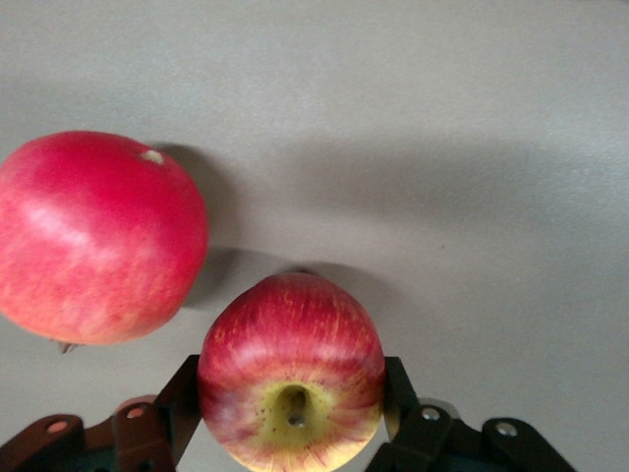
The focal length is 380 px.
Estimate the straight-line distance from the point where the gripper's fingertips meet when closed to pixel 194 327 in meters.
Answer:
0.063

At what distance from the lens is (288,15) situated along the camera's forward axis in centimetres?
15.7

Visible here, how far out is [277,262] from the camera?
18.2 centimetres

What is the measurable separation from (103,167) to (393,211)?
11.5 cm

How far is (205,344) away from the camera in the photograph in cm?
14.0

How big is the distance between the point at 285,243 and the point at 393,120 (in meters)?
0.073

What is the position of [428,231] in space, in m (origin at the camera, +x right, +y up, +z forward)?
(0.050, 0.004, 0.172)

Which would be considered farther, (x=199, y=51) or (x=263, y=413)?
(x=199, y=51)

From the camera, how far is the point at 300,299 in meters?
0.135

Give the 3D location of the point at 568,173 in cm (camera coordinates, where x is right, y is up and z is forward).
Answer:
(10.7, 2.8, 16.1)

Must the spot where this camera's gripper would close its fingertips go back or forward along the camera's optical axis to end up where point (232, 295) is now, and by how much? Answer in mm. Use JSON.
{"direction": "forward", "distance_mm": 24}

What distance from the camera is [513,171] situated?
163 millimetres

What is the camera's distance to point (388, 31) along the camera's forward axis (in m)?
0.155

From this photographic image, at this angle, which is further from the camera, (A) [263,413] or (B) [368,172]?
(B) [368,172]

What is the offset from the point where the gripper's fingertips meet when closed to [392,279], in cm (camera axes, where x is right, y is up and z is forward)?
(4.5, 4.4, 1.4)

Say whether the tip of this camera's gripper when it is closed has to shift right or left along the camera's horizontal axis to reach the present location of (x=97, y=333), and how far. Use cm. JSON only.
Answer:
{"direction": "left", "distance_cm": 6.4}

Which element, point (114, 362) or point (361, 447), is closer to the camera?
point (361, 447)

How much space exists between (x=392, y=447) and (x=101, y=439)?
8.0 cm

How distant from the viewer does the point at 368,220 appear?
17.3 cm

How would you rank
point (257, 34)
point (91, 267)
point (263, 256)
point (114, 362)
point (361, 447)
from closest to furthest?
1. point (91, 267)
2. point (361, 447)
3. point (257, 34)
4. point (263, 256)
5. point (114, 362)

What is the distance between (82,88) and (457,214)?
0.586 ft

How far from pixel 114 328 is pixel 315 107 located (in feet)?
0.382

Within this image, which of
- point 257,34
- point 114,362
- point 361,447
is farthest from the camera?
point 114,362

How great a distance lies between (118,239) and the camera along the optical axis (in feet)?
0.381

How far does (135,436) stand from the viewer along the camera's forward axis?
0.322 ft

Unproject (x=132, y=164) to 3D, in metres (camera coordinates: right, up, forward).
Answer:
(-0.060, 0.025, 0.124)

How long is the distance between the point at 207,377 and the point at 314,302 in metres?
0.045
